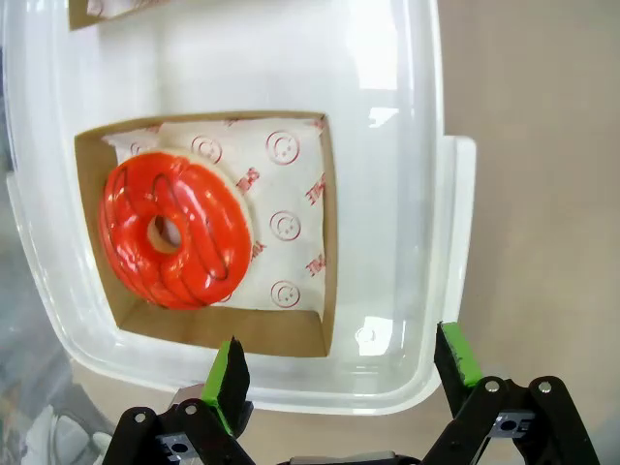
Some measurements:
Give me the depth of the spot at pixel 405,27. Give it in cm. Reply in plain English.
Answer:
From the lens, the spot at pixel 405,27 is about 14.3 cm away.
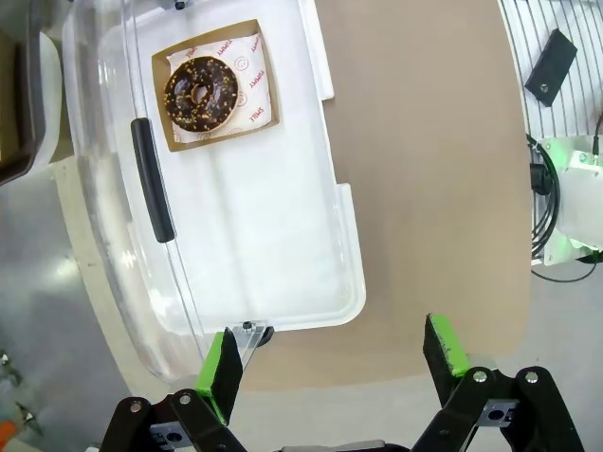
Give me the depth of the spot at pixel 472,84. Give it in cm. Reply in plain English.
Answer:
From the lens, the spot at pixel 472,84 is about 36.5 cm away.
